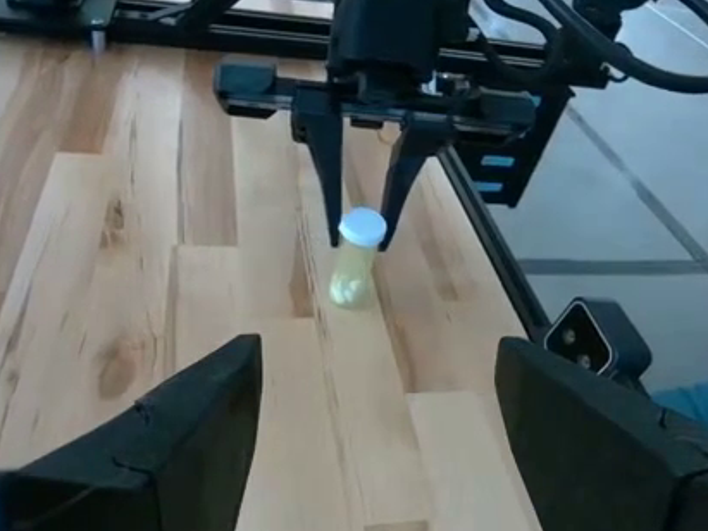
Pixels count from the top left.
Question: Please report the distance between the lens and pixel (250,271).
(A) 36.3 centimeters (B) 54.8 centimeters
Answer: A

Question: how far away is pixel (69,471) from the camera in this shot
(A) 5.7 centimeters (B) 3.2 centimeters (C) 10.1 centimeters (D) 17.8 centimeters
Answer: A

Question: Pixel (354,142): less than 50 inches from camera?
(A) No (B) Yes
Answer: B

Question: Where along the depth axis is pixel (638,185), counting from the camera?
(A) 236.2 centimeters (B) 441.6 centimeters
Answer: A

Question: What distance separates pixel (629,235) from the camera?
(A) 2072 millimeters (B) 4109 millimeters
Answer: A

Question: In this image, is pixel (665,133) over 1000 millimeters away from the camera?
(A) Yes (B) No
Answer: A

